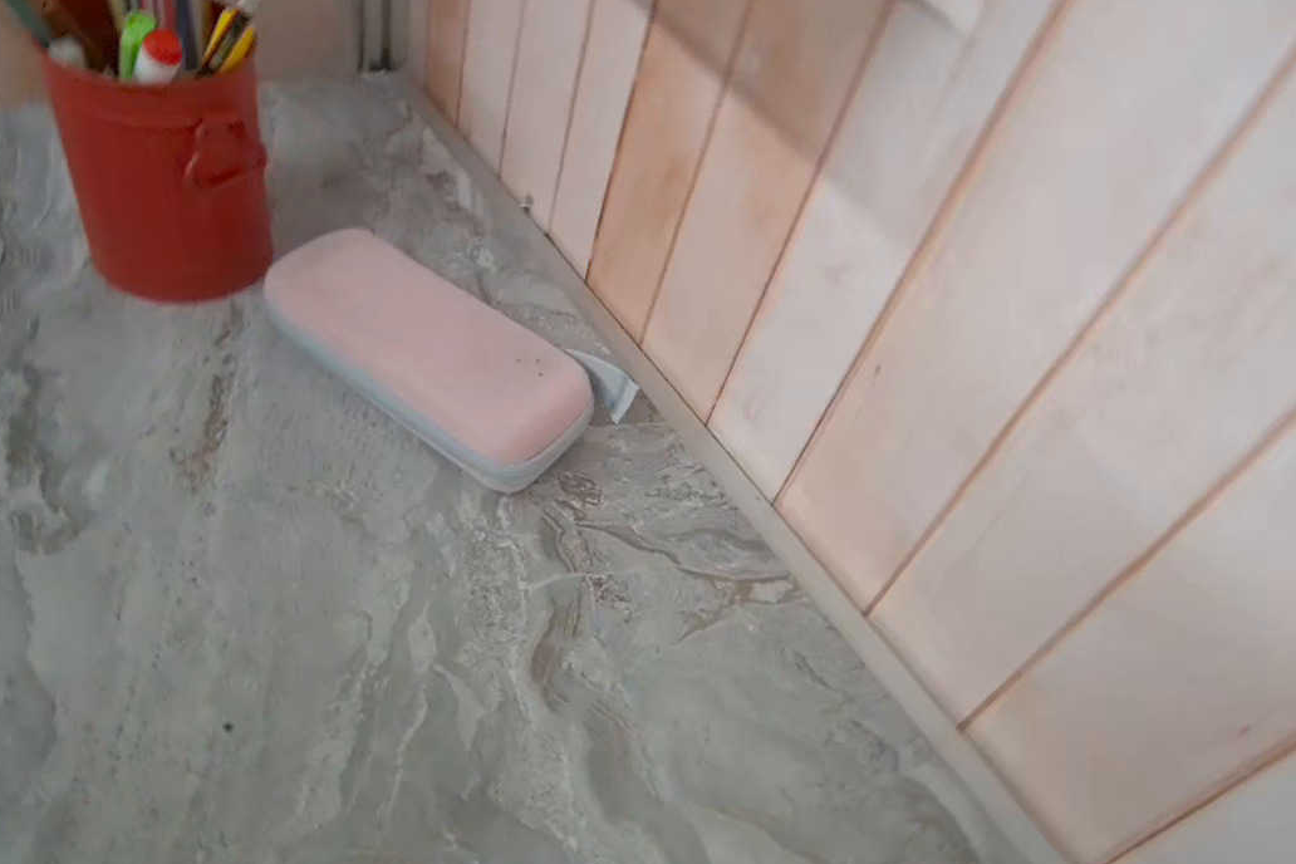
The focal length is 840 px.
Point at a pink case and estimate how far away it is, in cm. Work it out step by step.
Location: (474, 382)
Edges: (297, 249), (564, 449)
Size in the image = √((564 - 297)² + (449 - 249)²) = 334 px
True size ≈ 17.2 cm
Distance from the camera = focal length × true size / size in the image = 840 × 17.2 / 334 = 43.3 cm
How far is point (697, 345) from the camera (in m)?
0.502
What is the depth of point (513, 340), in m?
0.423
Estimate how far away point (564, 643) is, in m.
0.376
